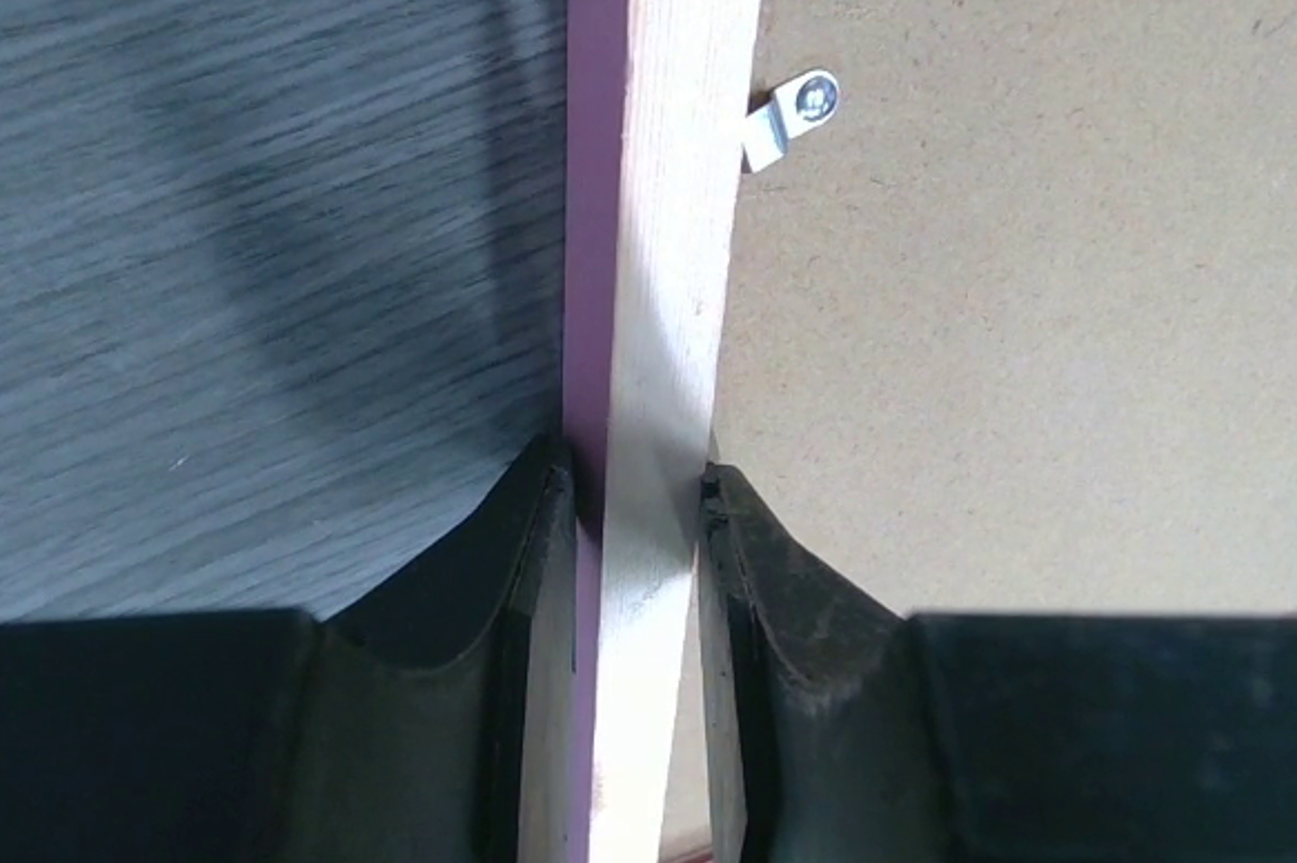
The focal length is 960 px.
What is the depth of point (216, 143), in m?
0.107
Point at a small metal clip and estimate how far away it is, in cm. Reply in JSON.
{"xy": [799, 110], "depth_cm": 13.3}
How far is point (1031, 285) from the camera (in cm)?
17.3
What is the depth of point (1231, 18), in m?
0.158
